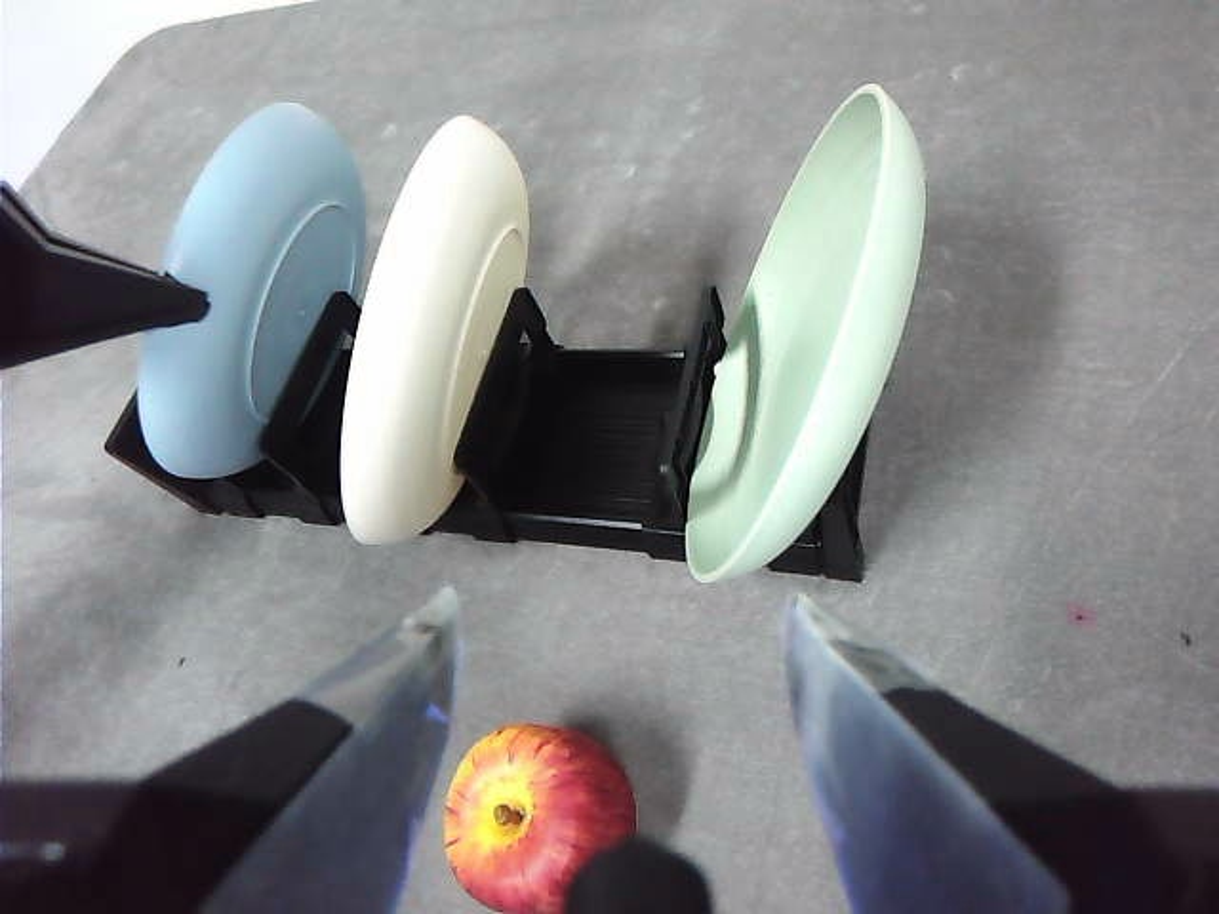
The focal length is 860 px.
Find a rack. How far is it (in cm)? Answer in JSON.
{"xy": [593, 448], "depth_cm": 46.2}
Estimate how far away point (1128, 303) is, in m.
0.410
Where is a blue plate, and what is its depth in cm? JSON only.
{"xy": [258, 286], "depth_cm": 39.1}
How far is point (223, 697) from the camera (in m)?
0.453
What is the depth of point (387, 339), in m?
0.304
